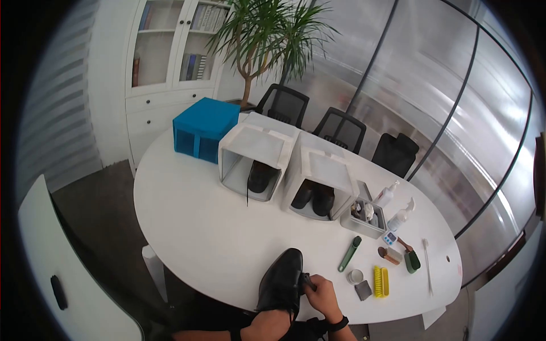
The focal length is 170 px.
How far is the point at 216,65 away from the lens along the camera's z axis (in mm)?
1148

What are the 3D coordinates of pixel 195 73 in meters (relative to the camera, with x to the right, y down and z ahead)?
(-0.710, -0.859, 1.139)

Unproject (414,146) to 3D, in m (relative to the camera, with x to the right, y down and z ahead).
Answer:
(1.189, -0.267, 1.198)

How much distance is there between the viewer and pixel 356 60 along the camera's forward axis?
5.773 feet

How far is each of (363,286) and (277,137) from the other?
0.631 meters

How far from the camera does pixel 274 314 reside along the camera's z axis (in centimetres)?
28.6

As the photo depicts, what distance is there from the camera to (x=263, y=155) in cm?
53.9

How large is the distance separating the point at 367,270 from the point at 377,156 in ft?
3.564

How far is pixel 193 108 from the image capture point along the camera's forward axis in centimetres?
71.5

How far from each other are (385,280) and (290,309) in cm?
43.2

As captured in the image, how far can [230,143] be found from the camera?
0.520m

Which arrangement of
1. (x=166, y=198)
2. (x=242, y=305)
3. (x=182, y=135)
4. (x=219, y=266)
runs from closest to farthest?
(x=242, y=305)
(x=219, y=266)
(x=166, y=198)
(x=182, y=135)

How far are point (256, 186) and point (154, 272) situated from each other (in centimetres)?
50.3

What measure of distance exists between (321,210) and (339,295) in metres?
0.347

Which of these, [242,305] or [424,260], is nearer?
[242,305]

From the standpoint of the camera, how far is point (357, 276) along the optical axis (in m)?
0.484

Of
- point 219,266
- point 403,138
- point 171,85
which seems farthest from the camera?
point 403,138

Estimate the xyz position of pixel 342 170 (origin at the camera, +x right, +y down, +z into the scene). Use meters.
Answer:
(0.229, -0.021, 0.616)

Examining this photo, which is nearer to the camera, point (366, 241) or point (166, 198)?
point (166, 198)

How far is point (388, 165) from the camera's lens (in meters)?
1.316

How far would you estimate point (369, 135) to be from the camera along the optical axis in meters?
1.811

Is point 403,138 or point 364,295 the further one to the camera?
point 403,138

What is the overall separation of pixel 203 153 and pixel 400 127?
7.151ft
